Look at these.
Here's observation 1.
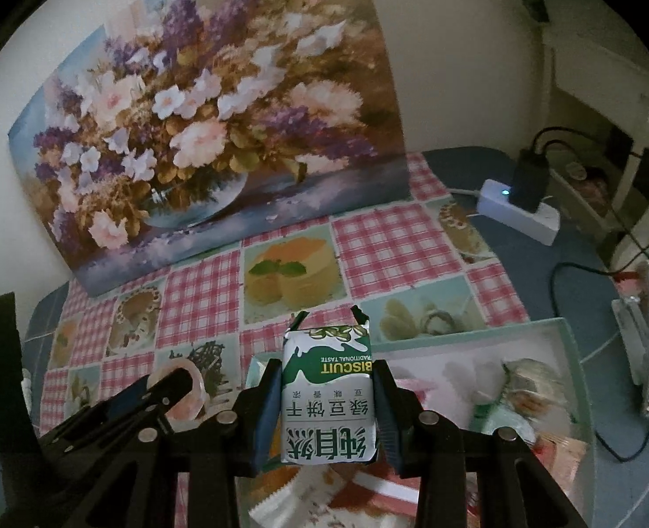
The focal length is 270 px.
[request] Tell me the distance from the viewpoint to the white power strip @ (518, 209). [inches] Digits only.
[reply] 10.5
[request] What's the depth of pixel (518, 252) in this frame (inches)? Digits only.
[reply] 10.2
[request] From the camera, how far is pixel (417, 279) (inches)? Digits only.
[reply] 10.4
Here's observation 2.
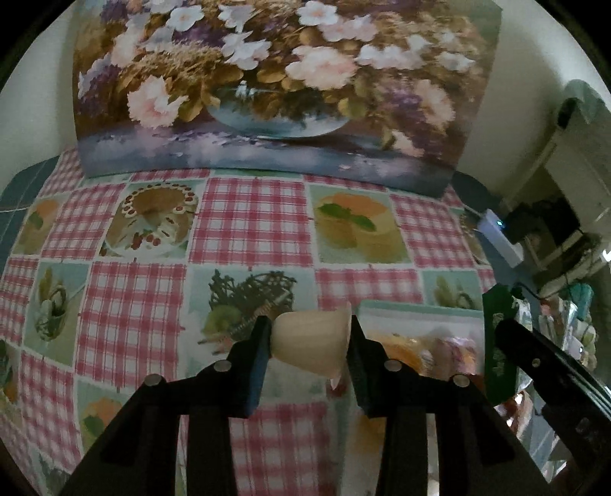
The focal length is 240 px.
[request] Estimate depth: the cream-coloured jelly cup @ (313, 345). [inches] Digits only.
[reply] 4.2
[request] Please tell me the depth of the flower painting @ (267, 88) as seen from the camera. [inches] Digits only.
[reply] 8.2
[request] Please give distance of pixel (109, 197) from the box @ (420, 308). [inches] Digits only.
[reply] 15.4
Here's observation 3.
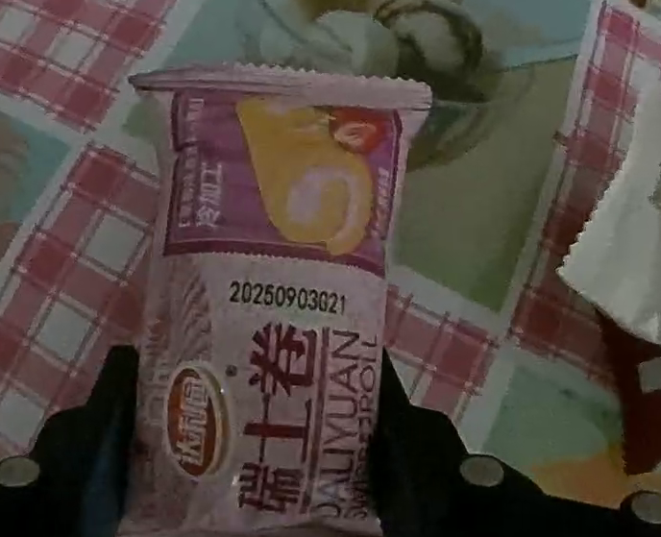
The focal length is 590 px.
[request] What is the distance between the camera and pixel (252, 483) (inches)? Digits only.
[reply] 3.7
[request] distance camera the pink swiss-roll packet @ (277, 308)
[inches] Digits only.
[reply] 3.8
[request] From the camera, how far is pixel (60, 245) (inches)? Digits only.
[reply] 5.6
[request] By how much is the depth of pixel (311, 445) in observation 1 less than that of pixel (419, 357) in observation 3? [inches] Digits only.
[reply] 2.2
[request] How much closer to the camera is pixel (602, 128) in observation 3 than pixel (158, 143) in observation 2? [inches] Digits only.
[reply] 2.6
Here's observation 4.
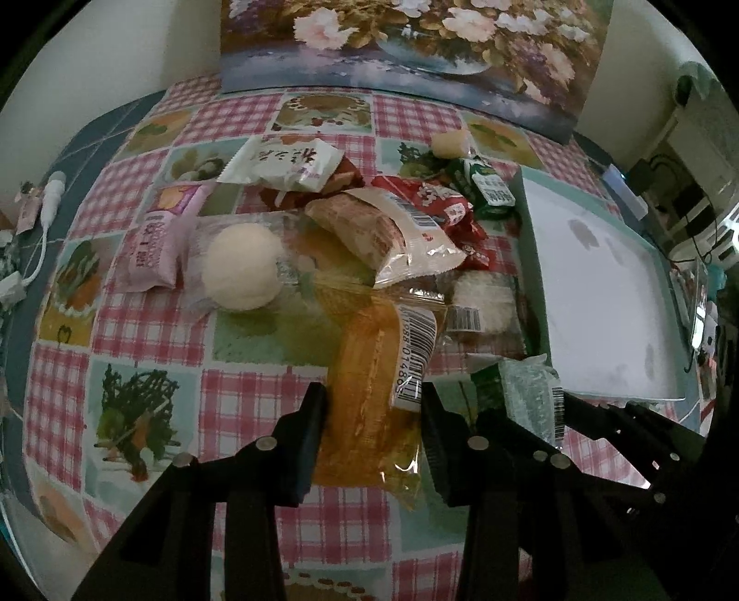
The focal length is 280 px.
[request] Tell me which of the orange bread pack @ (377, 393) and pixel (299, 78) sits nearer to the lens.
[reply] orange bread pack @ (377, 393)
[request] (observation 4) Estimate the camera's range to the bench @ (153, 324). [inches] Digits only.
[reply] 6.6
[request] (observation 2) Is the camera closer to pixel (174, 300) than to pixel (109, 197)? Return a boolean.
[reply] True
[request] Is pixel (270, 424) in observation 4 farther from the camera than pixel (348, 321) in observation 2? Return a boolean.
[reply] True
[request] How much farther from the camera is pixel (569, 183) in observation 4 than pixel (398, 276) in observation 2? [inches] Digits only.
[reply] 2.1
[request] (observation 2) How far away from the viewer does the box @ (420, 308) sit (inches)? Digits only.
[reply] 7.9
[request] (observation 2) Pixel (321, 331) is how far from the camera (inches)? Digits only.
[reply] 4.3
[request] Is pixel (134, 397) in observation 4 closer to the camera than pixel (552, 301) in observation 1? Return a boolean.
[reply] True
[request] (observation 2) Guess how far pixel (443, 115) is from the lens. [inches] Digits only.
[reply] 9.2
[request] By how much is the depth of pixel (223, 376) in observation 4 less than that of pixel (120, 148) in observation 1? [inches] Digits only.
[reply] 3.6
